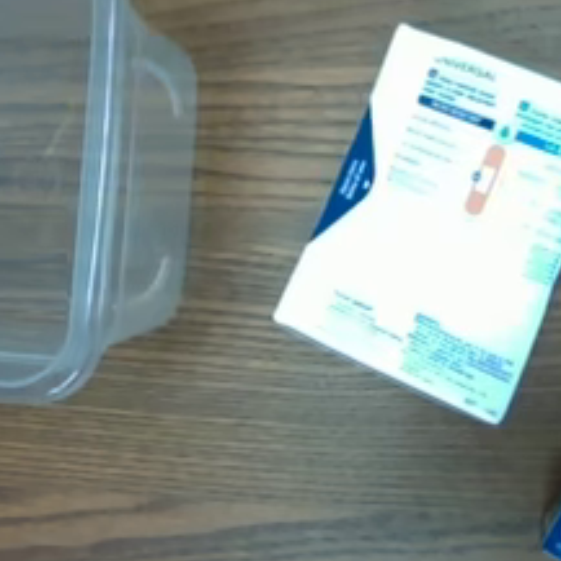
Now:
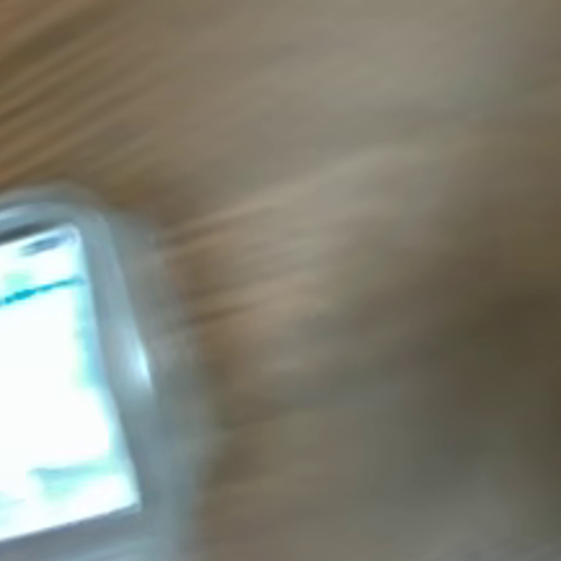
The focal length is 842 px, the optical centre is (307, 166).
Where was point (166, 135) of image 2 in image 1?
out of view
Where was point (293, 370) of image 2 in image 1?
[274, 257]
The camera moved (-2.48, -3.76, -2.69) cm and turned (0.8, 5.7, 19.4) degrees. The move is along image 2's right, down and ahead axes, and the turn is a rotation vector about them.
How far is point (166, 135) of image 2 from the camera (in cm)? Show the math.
Match in image 1: out of view, so can't triangulate
Depth ≈ 35.6 cm
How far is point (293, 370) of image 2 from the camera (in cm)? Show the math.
Match in image 1: (274, 257)
Lens distortion: small
Without the rotation = (274, 257) rotated by (-0.8, -5.7, -19.4) degrees = (226, 289)
Shift in y = 289 - 370 = -81 px
Pixels from centre = 289 - 166 = 123 px
Depth = (focal length * move down - pixels from centre * move ahead) / shift = (842 * (-3.76) - 123 * (-2.69)) / (-81) = (-3165.92 - (-330.87)) / (-81) = -2835.05 / (-81) = 35.0 cm
